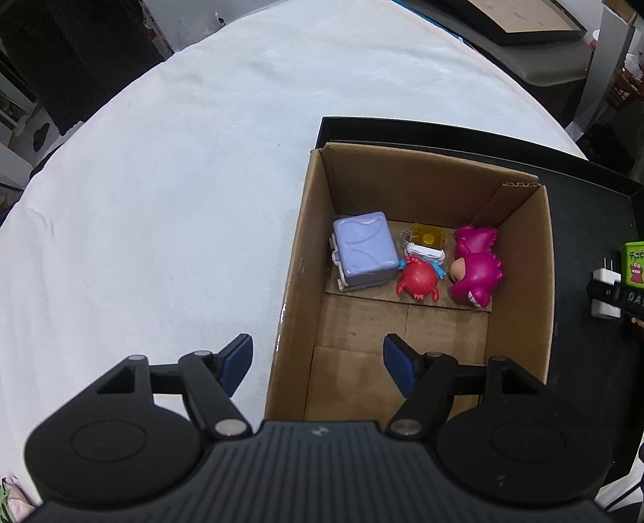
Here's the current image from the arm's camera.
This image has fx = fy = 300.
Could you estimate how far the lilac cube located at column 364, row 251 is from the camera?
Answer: 19.3 cm.
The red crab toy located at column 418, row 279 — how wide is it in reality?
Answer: 2.7 cm.
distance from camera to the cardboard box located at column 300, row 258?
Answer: 15.9 cm.
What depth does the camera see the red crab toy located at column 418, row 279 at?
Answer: 20.1 cm.
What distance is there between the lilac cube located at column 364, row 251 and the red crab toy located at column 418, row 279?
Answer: 4.5 cm.
